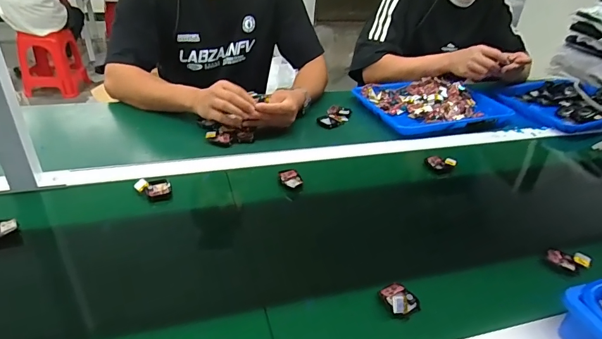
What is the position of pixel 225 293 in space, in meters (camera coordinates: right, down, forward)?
(-0.178, 0.290, 0.922)

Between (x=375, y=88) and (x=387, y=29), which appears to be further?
(x=387, y=29)

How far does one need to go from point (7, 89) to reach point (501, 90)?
42.98 inches

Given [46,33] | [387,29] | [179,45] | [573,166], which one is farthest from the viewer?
[46,33]

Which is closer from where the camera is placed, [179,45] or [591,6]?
[179,45]

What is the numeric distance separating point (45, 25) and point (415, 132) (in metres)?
2.440

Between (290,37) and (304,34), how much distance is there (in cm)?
3.8

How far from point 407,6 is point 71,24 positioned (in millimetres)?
2235

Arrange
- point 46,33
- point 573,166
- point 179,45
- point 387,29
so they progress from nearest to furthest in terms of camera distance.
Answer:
point 179,45
point 387,29
point 573,166
point 46,33

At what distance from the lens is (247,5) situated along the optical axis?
3.183 ft

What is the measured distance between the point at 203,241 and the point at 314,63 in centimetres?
53.0

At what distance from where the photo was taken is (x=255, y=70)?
108.2cm

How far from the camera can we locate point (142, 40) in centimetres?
90.6

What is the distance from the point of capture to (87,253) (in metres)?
0.746

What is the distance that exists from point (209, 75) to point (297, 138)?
0.344 m

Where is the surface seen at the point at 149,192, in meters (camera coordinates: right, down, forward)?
(-0.242, 0.037, 0.628)

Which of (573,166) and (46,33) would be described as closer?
(573,166)

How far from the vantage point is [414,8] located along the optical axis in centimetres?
114.1

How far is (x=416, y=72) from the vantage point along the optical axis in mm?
1092

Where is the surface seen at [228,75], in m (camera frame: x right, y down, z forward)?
(-0.190, -0.247, 1.049)

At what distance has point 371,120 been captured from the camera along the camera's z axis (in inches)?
35.81

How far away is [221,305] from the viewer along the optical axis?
0.905 metres

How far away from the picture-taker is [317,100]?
988 mm
